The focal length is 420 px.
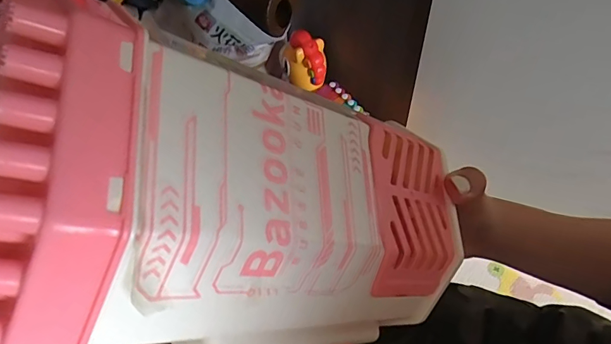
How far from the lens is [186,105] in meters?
0.135

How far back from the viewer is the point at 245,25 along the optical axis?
2.187 feet

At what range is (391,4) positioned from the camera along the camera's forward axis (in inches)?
31.05

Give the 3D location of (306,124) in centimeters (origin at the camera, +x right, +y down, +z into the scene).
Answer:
(0.0, -1.9, 17.2)

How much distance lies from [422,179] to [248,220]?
0.119 m

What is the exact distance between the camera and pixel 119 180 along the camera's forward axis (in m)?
0.112

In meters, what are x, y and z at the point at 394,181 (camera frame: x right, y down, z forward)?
(0.043, 0.005, 0.204)

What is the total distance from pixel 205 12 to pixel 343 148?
1.849 ft

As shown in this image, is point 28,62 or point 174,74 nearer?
point 28,62

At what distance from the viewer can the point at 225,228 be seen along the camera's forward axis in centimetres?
13.2

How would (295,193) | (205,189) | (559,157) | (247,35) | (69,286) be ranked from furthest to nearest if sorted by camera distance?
(247,35) > (559,157) > (295,193) > (205,189) > (69,286)

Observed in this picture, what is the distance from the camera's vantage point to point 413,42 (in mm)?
874

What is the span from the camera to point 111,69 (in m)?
0.119

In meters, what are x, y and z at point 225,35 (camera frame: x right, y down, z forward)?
(-0.128, -0.219, 0.679)

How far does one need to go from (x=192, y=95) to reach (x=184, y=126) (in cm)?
1.2

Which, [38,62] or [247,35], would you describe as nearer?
[38,62]

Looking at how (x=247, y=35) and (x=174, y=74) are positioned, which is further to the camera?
(x=247, y=35)

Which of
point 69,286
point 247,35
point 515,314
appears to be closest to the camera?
point 69,286

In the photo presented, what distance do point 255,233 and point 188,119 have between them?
0.043 m

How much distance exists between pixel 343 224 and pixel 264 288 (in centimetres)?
4.1

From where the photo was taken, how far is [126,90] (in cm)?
12.0

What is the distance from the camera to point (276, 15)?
0.662 m

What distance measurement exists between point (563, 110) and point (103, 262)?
57.7 cm
